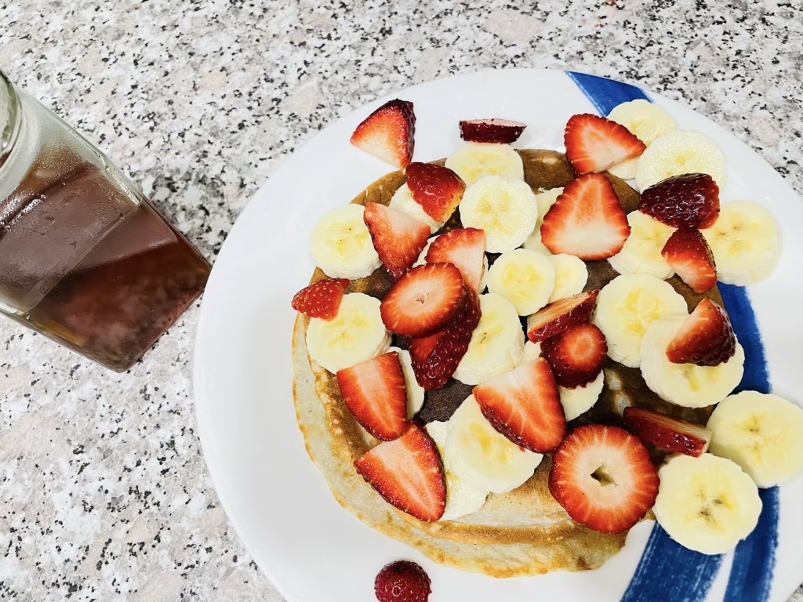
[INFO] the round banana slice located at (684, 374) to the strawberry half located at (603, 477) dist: 4.0 cm
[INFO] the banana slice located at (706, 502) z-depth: 26.0 cm
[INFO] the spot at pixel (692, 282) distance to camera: 29.1 cm
